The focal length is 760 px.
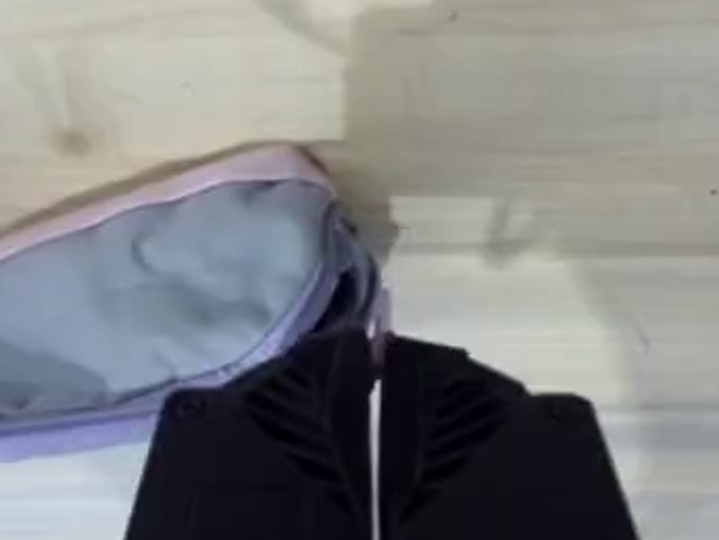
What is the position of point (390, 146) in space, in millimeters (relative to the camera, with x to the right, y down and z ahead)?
(12, -47, 291)

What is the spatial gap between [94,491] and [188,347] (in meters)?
0.215

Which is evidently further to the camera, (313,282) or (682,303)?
(682,303)

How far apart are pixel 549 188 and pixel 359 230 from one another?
0.252 ft

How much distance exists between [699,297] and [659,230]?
4.0cm

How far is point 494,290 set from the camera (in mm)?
325

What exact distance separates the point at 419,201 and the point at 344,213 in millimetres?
30

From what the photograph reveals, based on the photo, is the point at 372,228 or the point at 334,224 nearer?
the point at 334,224

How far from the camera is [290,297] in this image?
0.803 ft

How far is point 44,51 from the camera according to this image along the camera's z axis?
0.280 metres

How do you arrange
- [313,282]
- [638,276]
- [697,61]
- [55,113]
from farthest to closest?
[638,276], [55,113], [697,61], [313,282]

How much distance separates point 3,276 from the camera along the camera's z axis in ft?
0.939

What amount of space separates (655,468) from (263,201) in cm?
24.7

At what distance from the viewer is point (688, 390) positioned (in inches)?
13.73

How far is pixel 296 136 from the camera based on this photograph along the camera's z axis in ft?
0.956

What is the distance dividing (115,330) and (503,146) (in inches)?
6.10

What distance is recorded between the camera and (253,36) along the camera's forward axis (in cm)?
27.1

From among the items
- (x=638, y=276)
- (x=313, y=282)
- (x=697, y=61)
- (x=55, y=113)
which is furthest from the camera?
(x=638, y=276)

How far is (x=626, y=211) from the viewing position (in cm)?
30.0

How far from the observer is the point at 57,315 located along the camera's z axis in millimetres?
272

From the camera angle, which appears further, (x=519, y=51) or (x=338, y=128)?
(x=338, y=128)

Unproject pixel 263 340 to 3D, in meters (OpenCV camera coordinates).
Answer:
(-0.030, 0.022, 0.239)

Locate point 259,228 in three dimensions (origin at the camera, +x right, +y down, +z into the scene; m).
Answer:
(-0.034, -0.014, 0.259)
